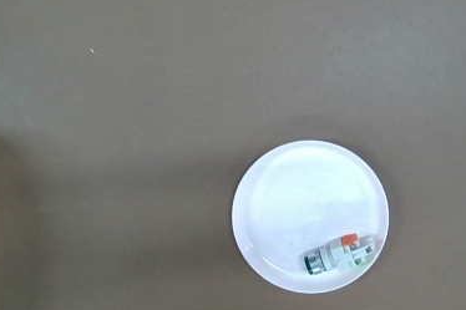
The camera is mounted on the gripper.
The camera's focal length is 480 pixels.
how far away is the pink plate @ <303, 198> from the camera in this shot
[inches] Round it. 23 inches
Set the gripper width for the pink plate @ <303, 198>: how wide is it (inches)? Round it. 7 inches
